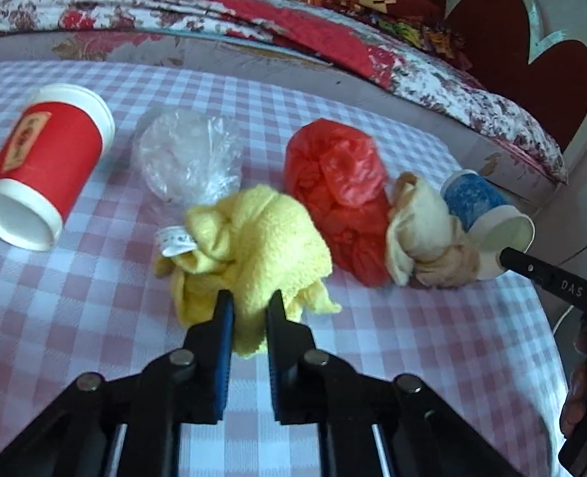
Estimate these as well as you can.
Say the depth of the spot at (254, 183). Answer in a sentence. The depth at the spot at (254, 183) is 21.8 centimetres.
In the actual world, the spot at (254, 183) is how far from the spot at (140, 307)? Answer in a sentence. The distance separating the spot at (254, 183) and the spot at (140, 307) is roughly 12.3 centimetres.
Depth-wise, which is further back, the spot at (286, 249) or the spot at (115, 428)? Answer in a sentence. From the camera's viewpoint, the farther of the spot at (286, 249) and the spot at (115, 428) is the spot at (286, 249).
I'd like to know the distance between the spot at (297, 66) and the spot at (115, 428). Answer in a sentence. Measured point to point, the spot at (297, 66) and the spot at (115, 428) are 45.9 centimetres apart.
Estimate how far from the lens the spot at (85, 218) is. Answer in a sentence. The distance between the camera and the spot at (85, 218) comes out to 14.9 centimetres.
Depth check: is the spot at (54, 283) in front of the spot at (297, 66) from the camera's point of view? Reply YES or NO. YES.
